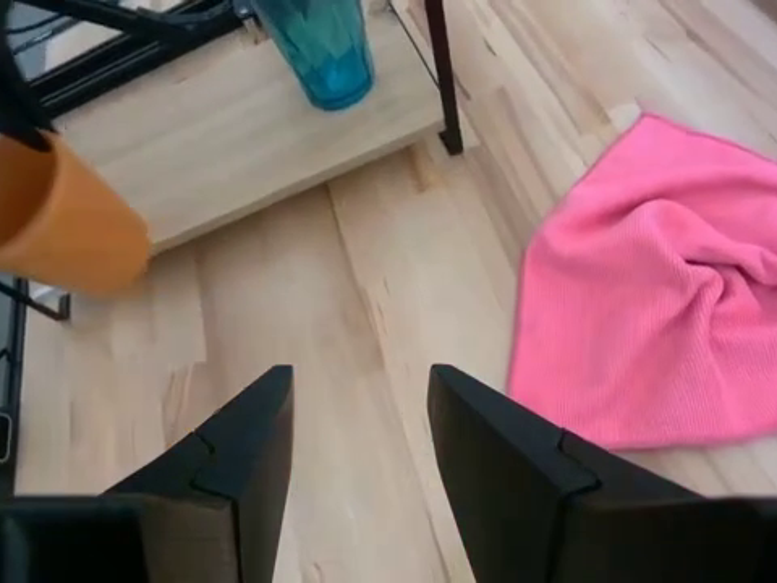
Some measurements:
gripper move toward the teal tumbler: left by 14 millimeters, up by 106 millimeters, forward by 331 millimeters
the pink cloth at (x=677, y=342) L/R of the jaws: right
the orange mug forward offset from fingertips along the gripper's axis: 182 millimeters
fingertips to the pink cloth along approach axis: 183 millimeters
lateral gap from the jaws to the orange mug: left by 160 millimeters
